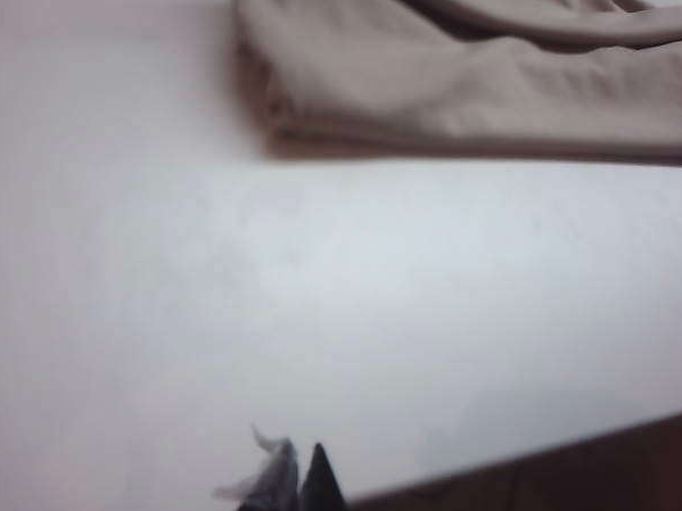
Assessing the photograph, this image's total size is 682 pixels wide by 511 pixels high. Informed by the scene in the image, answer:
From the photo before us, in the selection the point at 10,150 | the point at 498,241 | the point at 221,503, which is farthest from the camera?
the point at 498,241

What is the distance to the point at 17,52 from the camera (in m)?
0.287

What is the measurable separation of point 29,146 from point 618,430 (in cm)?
32.5

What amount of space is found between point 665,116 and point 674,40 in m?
0.102

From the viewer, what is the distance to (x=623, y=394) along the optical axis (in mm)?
273

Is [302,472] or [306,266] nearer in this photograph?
[302,472]

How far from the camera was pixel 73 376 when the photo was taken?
0.206 m

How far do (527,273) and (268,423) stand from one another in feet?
0.569

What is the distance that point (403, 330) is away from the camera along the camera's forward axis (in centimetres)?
25.7

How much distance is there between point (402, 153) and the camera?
12.80 inches

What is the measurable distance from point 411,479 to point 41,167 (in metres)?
0.224

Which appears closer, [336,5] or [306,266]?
[306,266]

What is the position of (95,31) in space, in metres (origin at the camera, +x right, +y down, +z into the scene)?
(-0.146, -0.133, 0.312)

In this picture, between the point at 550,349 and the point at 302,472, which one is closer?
the point at 302,472

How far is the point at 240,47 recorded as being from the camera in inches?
13.31

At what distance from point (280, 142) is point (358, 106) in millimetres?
50

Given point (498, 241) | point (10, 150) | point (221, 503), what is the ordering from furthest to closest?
point (498, 241) → point (10, 150) → point (221, 503)

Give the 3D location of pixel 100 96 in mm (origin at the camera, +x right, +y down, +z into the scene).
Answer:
(-131, -87, 286)

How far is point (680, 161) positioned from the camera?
40.7 centimetres

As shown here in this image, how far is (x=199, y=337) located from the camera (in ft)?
0.746

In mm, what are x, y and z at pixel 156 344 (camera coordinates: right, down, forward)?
(-78, 38, 221)

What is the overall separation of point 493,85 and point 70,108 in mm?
265

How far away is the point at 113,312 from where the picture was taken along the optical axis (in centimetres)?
22.3
